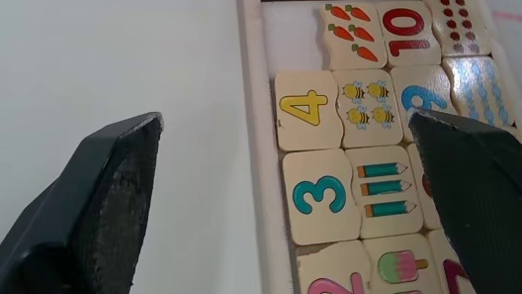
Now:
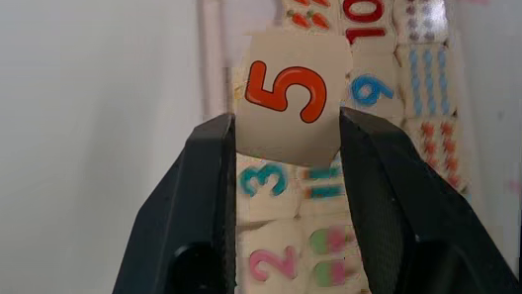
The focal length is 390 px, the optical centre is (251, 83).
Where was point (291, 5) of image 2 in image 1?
[331, 20]
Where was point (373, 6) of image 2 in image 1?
[412, 20]
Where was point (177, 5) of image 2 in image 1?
[220, 22]
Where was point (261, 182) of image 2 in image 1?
[317, 198]
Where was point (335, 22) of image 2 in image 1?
[377, 35]
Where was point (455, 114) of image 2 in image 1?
[514, 125]
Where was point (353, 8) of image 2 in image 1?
[393, 22]
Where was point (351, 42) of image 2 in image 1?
[395, 53]
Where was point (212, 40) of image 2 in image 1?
[256, 53]
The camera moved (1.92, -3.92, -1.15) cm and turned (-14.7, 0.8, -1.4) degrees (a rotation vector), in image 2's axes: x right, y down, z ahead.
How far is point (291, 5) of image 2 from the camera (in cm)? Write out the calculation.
Match in image 1: (331, 20)
Lens distortion: small
Without the rotation = (331, 20) rotated by (14.7, -0.8, 1.4) degrees = (334, -87)
Disparity in y = -87 - 5 = -92 px
Pixels from centre = -87 - 83 = -170 px
Depth = (focal length * move down - pixels from centre * move ahead) / disparity = (390 * (-3.92) - (-170) * (-1.15)) / (-92) = (-1528.8 - 195.5) / (-92) = -1724.3 / (-92) = 18.7 cm
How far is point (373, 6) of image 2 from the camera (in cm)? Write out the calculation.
Match in image 1: (412, 20)
Lens distortion: small
Without the rotation = (412, 20) rotated by (14.7, -0.8, 1.4) degrees = (421, -85)
Disparity in y = -85 - 6 = -91 px
Pixels from centre = -85 - 83 = -168 px
Depth = (focal length * move down - pixels from centre * move ahead) / disparity = (390 * (-3.92) - (-168) * (-1.15)) / (-91) = (-1528.8 - 193.2) / (-91) = -1722 / (-91) = 18.9 cm
